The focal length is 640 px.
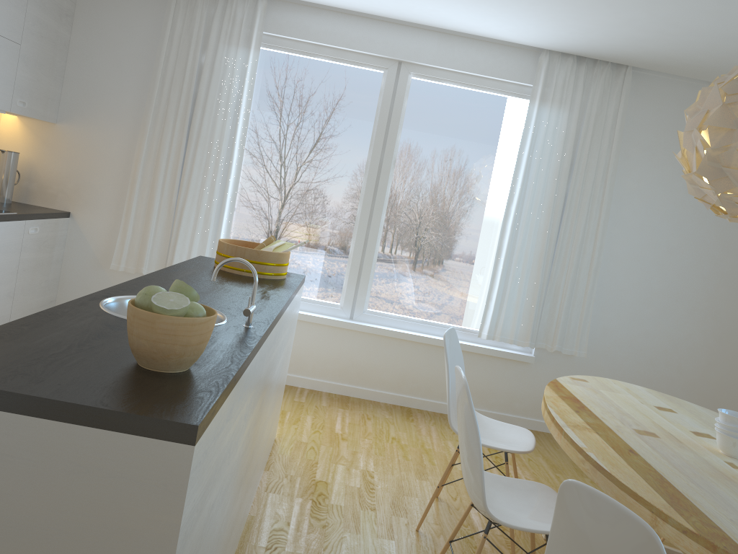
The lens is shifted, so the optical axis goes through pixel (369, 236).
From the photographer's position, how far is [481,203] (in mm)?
4706

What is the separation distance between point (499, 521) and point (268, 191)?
3.11 metres

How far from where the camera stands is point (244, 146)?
4.54 meters

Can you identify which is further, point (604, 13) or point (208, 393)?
point (604, 13)

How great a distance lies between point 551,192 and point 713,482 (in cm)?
267

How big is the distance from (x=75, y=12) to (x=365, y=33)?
2.05 meters

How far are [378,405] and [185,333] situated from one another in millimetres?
3355

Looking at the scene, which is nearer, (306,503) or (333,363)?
(306,503)

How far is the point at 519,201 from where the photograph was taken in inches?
179

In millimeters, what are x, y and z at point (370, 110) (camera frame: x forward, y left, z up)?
(4656, -8, 919)

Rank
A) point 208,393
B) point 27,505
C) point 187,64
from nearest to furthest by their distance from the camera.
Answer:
point 27,505 < point 208,393 < point 187,64

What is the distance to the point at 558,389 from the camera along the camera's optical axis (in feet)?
9.79

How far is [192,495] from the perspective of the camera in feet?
4.19

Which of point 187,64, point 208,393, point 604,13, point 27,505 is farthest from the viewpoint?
point 187,64

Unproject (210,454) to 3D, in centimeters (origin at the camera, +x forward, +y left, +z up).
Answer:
(141, 35, -48)

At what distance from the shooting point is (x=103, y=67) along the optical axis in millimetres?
4519

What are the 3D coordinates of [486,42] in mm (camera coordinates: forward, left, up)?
(4550, -835, 1381)

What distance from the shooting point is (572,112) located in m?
4.53

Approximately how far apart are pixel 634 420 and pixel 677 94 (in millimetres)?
2837

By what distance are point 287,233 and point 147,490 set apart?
3.53 meters

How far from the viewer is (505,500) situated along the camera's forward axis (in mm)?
2332

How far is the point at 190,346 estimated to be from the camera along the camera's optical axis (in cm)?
145

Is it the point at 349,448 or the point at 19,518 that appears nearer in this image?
the point at 19,518
